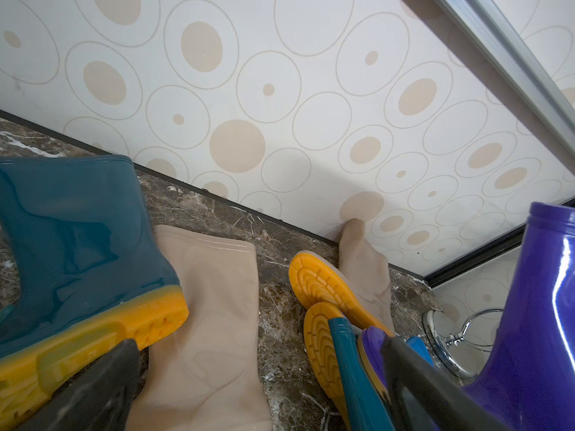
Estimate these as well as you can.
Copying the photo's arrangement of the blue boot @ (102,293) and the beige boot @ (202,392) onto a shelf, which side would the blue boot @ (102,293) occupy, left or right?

Left

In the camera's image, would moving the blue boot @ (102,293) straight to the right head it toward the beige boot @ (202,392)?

Yes

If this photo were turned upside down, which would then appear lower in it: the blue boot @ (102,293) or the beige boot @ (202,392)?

The blue boot

